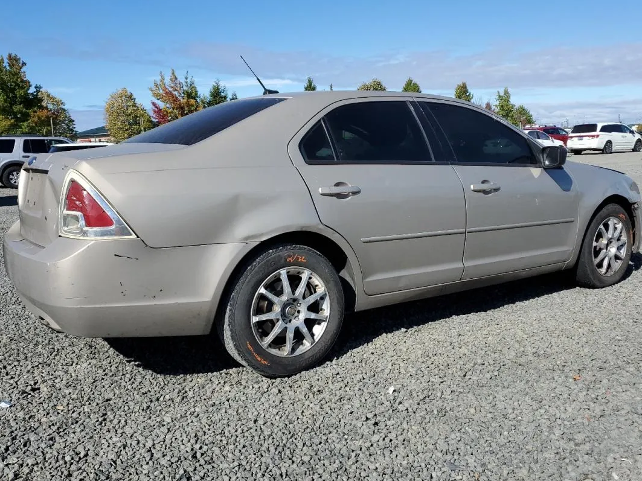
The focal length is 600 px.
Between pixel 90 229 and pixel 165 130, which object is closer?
pixel 90 229

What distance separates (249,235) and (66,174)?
3.16 ft

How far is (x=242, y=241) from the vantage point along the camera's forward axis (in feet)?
10.2

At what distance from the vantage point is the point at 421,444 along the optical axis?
263 cm

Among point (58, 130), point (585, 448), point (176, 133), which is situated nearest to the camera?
point (585, 448)

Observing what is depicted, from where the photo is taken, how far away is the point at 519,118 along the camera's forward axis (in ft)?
254

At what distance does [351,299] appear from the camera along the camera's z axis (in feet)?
12.0

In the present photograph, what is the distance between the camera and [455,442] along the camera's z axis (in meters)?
2.64

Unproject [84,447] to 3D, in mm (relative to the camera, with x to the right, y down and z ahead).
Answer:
(-1027, 899, 2630)

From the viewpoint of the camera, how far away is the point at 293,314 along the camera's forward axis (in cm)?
333

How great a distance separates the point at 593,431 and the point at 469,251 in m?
1.57

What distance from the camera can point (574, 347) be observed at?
3.67m

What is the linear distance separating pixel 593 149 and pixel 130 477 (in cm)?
3430

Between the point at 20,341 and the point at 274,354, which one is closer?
the point at 274,354

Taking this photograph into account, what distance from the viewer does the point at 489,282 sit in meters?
4.26

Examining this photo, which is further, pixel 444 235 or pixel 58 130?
pixel 58 130

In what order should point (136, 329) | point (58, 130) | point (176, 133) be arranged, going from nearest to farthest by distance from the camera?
point (136, 329), point (176, 133), point (58, 130)

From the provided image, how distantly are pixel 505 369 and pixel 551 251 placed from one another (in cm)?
152

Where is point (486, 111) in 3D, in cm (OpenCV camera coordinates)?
(125, -97, 453)

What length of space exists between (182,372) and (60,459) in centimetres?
98

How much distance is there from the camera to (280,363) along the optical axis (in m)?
3.29

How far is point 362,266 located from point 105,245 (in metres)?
1.46

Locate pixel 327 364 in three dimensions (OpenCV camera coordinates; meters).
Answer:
(0.04, 0.73, 3.52)
